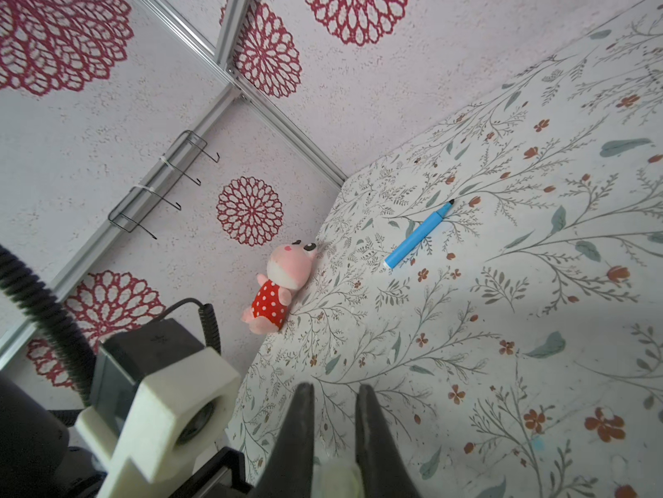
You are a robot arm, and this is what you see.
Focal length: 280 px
Which has the larger distance to the camera, the spot at <165, 296> or the spot at <178, 378>?
The spot at <165, 296>.
What is the distance between the camera and the blue pen near <419, 235>, in cm?
It's roughly 37.3 cm from the lens.
How far is the blue pen near <419, 235> away from the spot at <165, 296>, in cm?
~53.7 cm
what depth is the spot at <552, 416> at
I need it in cm.
That's 17.8 cm.
